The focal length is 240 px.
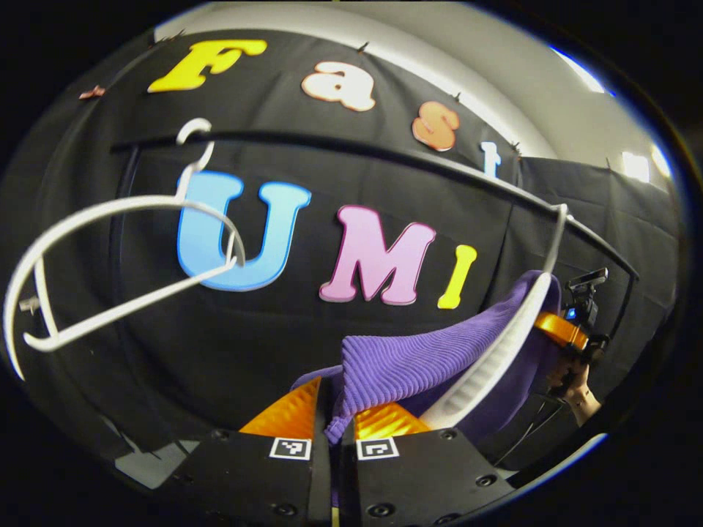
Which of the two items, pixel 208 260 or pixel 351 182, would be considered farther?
pixel 351 182

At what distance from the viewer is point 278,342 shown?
0.59 metres

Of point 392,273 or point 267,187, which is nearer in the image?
point 267,187

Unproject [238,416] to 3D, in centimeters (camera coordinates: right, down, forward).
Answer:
(-37.3, 59.1, 56.7)

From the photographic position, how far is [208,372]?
0.51 m

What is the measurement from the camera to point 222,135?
0.522 feet

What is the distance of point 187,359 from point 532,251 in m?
1.48

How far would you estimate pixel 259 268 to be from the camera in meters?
0.54

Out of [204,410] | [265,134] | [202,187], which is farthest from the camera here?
[204,410]

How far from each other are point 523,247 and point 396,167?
83.2cm

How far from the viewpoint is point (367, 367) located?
121 mm

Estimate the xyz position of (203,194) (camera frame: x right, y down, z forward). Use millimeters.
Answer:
(-342, -187, 447)

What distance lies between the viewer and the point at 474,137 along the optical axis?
776 mm

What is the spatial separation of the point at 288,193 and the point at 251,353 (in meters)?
0.49

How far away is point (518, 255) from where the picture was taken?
0.98m

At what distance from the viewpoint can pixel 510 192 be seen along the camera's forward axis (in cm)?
17.4

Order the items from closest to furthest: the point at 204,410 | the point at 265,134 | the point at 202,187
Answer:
1. the point at 265,134
2. the point at 202,187
3. the point at 204,410

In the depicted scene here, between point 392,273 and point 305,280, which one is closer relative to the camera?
point 305,280

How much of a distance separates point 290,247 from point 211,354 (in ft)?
1.32

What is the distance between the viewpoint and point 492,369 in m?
0.10

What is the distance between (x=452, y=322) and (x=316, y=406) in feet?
3.10

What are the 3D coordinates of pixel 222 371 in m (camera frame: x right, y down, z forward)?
(-0.362, 0.352, 0.531)

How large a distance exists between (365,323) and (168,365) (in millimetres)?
625
